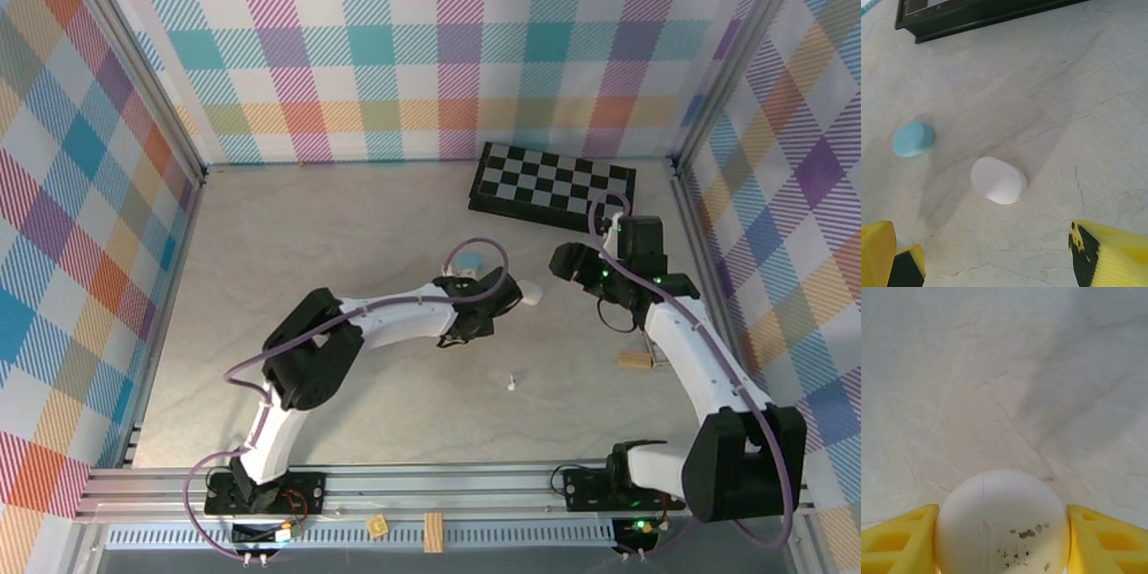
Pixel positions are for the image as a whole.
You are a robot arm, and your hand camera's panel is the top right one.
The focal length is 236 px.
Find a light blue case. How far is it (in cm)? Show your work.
Position in the image: (912, 139)
Edge pixels: (893, 149), (933, 129)
Size in the image = sqrt((933 - 893)**2 + (149 - 129)**2) = 45 px
Real size ~ 6.3 cm
Depth = focal length * real size / size in the image = 236 * 6.3 / 45 = 33.0 cm
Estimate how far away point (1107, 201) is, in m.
0.207
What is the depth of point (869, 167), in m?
0.381
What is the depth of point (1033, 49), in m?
0.265
